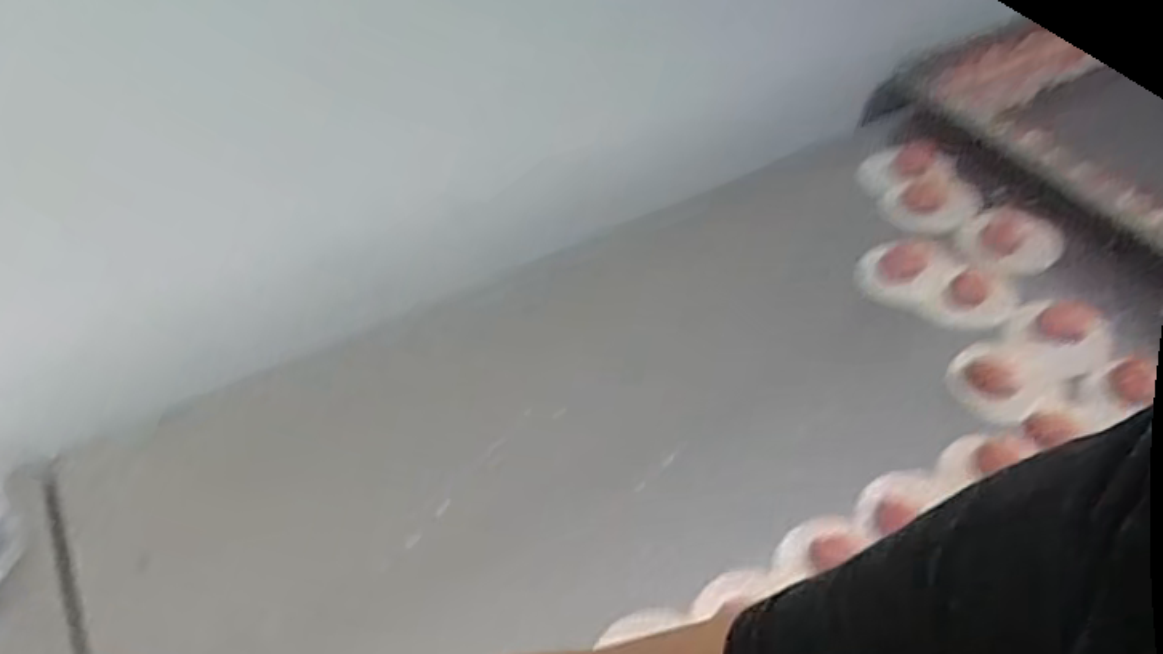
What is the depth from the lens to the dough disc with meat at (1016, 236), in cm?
86.7
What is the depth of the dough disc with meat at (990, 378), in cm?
75.8
